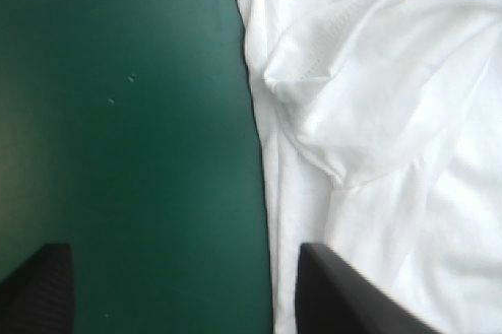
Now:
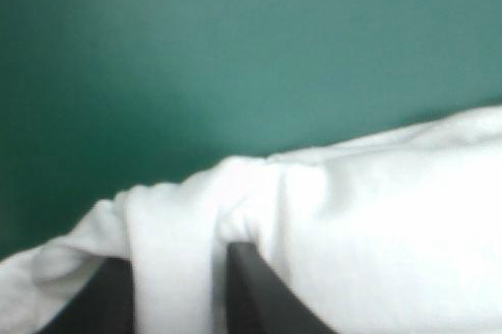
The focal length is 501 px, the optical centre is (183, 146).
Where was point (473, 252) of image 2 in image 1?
out of view
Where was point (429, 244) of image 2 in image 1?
out of view
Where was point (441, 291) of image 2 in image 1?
out of view
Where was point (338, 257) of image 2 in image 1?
out of view
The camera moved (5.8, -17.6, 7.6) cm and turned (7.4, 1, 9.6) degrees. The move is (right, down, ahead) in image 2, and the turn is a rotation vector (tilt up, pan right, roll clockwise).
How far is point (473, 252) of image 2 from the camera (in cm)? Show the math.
Match in image 1: out of view, so can't triangulate
Estimated depth ≈ 12.7 cm
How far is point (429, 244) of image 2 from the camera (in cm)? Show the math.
Match in image 1: out of view, so can't triangulate
Estimated depth ≈ 12.6 cm
